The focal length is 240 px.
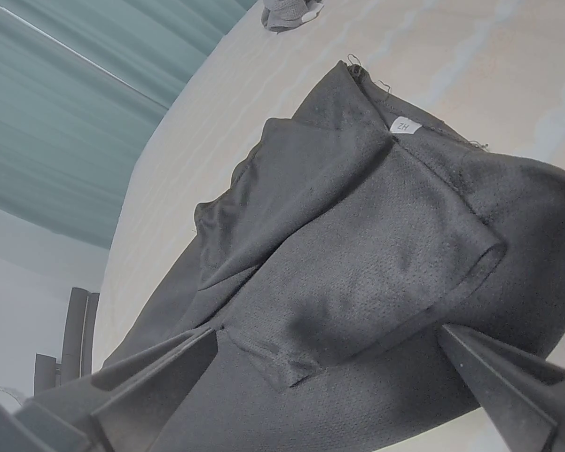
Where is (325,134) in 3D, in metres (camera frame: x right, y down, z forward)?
(0.028, -0.063, 0.158)

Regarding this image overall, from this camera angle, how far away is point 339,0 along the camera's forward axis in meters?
0.258

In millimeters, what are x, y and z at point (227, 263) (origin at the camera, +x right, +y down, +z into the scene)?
(-43, 29, 189)

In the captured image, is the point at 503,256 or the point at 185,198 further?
the point at 185,198

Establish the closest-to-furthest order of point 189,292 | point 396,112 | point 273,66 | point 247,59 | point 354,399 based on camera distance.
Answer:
point 354,399 < point 396,112 < point 189,292 < point 273,66 < point 247,59

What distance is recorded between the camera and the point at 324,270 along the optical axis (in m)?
0.122

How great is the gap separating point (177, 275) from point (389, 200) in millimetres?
246

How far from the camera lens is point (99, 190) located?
1.883 m

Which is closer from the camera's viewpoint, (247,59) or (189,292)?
(189,292)

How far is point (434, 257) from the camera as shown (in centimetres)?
8.3

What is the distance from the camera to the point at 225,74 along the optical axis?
528 millimetres

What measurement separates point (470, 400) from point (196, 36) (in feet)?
5.762

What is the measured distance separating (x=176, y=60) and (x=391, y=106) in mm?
1666

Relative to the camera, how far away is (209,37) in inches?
48.12

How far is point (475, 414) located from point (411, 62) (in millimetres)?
207

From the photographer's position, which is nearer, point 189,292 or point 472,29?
point 472,29

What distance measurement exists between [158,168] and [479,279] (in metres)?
0.786

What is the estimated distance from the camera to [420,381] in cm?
7.5

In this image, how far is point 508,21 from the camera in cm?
8.4

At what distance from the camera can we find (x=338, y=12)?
0.242 meters

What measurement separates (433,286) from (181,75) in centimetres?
176.7

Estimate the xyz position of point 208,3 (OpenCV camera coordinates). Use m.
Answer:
(-0.479, -1.259, 1.075)

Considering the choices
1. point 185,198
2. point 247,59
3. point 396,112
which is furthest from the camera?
point 247,59
